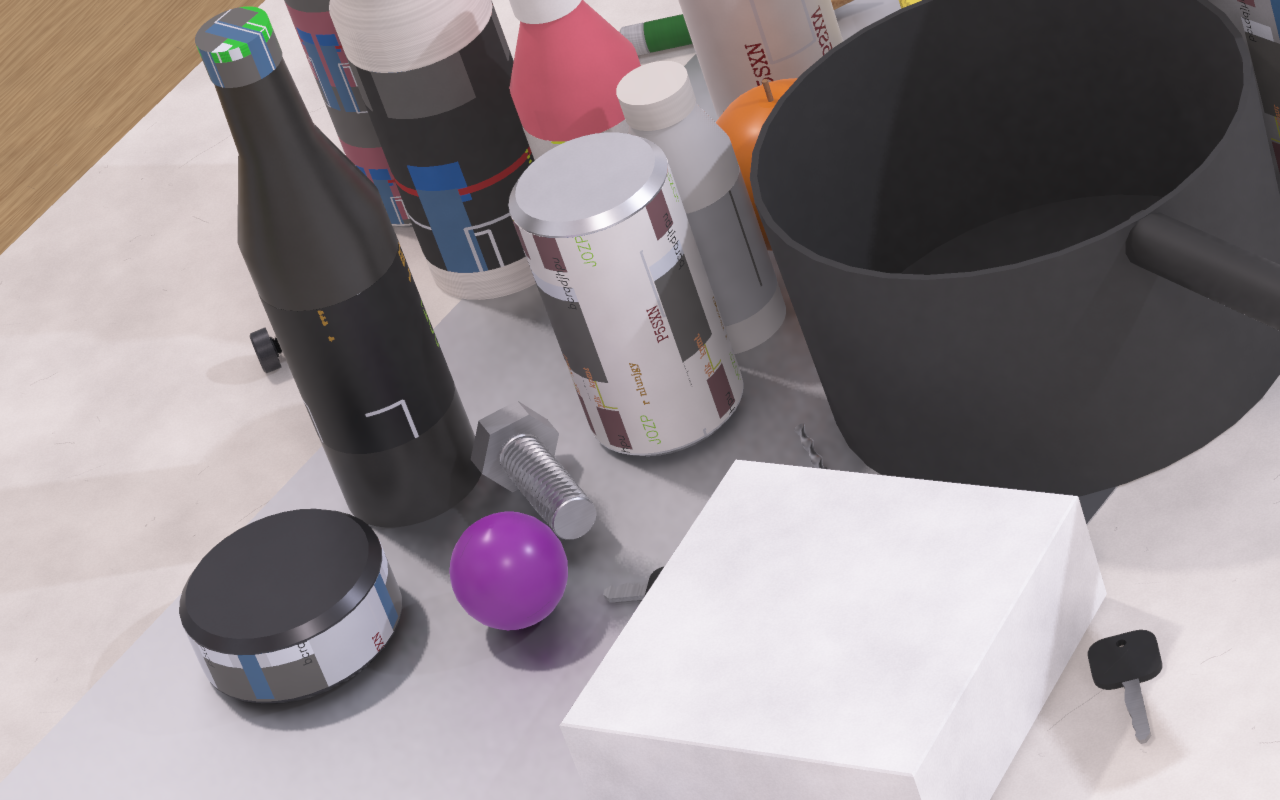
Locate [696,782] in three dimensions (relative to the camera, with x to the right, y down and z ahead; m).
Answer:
(0.020, 0.139, 1.645)

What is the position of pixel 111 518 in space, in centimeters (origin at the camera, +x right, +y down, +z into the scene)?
(-22.4, 5.0, 192.9)

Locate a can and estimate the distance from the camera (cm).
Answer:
[290, 606], 178.6 cm

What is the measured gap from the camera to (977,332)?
1709 millimetres

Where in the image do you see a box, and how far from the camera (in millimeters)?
(840, 642), 1651 millimeters

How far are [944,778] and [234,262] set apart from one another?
0.572 meters

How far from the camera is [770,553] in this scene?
1.702 meters

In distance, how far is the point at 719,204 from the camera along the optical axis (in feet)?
6.075

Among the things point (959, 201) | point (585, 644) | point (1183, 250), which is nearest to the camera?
point (1183, 250)

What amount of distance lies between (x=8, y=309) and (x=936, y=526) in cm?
56.7

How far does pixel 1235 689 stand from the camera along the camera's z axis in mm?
1648

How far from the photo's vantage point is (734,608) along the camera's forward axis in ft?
5.521

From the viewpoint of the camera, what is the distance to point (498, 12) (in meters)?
2.160

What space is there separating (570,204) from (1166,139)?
0.256 meters

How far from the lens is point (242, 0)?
4.162 m

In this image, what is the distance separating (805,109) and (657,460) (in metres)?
0.155

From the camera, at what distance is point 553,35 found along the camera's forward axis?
1.862 metres

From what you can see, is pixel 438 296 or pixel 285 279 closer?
pixel 285 279
